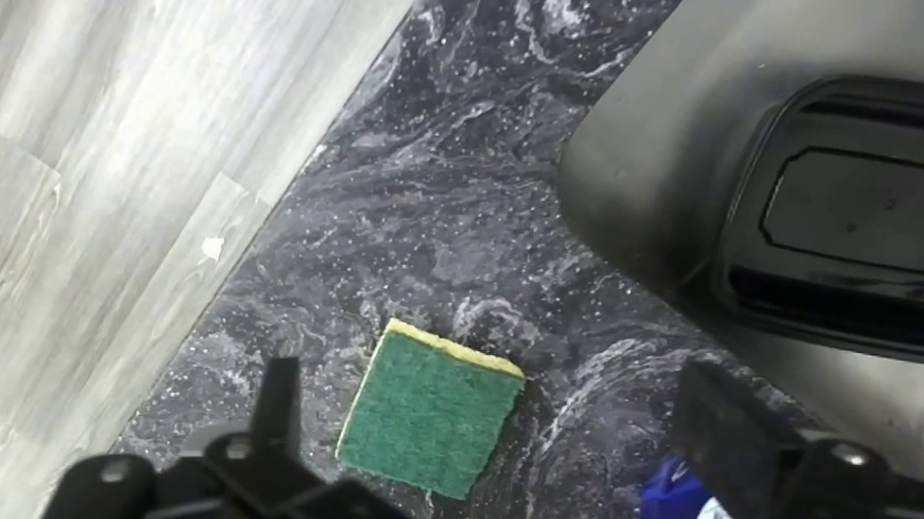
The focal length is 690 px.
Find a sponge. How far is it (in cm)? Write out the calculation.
Position in the image: (436, 393)
Endpoints: (360, 387), (496, 439)
Apparent size = sqrt((496 - 360)^2 + (439 - 387)^2) = 146 px
Real size ≈ 7.2 cm
Depth = focal length * real size / apparent size = 690 * 7.2 / 146 = 34.0 cm
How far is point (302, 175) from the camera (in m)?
0.32
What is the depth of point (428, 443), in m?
0.35
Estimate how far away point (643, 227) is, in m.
0.45
